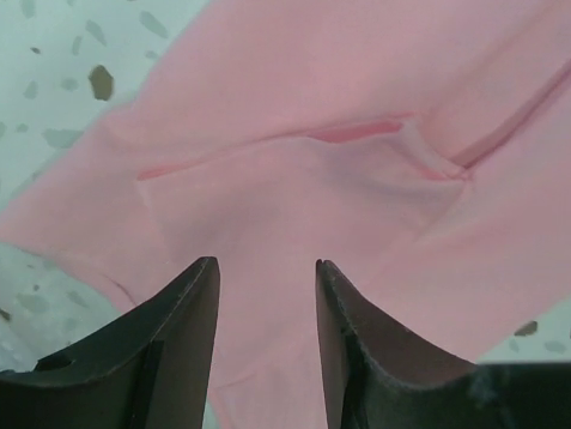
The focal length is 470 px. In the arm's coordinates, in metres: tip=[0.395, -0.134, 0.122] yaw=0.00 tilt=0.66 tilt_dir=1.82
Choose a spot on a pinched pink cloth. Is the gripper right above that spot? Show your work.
Pinched pink cloth: at (418, 97)
Where the gripper would land: (311, 195)
Error right in the image ≈ 0.054 m
Error up in the image ≈ 0.053 m
Image right, in the arm's axes = (cos(yaw), sin(yaw)) = (cos(0.00), sin(0.00)) = (1.000, 0.000)
Image up, in the arm's axes = (-sin(yaw), cos(yaw)) = (0.000, 1.000)
Move = error right · image right + error up · image up = 0.054 · (1.000, 0.000) + 0.053 · (0.000, 1.000) = (0.054, 0.053) m
New position = tip + move = (0.395, -0.134) + (0.054, 0.053) = (0.449, -0.081) m
Distance to move = √(0.054² + 0.053²) = 0.076 m
Lined up (within 0.02 m)? 0.076 ≥ 0.02, so no
